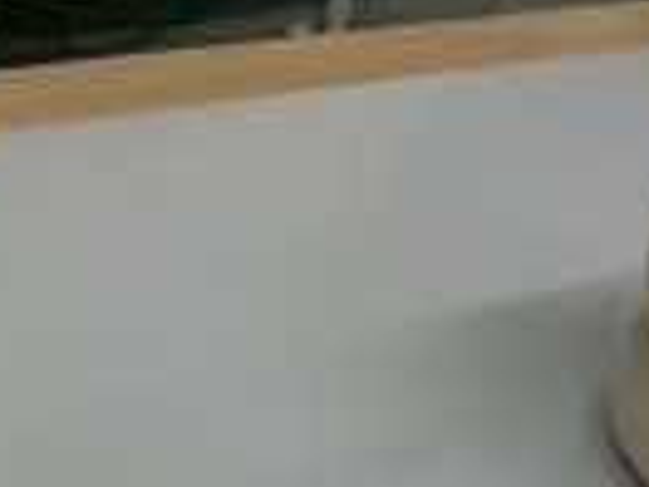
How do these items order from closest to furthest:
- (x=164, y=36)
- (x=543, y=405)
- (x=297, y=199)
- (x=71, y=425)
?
(x=71, y=425) → (x=543, y=405) → (x=297, y=199) → (x=164, y=36)

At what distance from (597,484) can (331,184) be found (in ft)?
0.501

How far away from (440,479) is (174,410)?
68mm

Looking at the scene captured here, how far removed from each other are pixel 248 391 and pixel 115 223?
90 millimetres

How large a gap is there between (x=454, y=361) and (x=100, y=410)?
3.94 inches

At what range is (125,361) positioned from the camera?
284 millimetres

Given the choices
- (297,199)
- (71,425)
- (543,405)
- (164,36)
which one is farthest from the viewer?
(164,36)

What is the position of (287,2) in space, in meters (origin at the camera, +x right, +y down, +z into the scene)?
(-0.084, -0.497, 2.275)

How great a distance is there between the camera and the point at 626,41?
1.889ft

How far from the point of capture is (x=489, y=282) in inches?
13.36

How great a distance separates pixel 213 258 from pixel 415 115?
0.447 feet

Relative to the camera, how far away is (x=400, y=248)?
350 mm

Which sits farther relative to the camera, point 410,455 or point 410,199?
point 410,199

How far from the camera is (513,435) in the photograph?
27.9 centimetres

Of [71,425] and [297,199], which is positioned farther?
[297,199]

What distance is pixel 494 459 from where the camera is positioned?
27.0cm

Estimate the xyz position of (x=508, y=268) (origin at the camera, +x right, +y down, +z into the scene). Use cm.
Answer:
(5.7, 0.8, 34.6)

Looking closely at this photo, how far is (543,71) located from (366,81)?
0.254ft

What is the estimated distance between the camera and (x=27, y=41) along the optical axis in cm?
197.0

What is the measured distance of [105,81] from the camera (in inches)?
18.80

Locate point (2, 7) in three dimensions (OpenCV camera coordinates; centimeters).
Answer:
(-63.0, -46.0, 206.2)

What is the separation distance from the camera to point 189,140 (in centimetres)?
39.8

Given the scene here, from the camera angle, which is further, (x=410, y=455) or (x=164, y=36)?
(x=164, y=36)
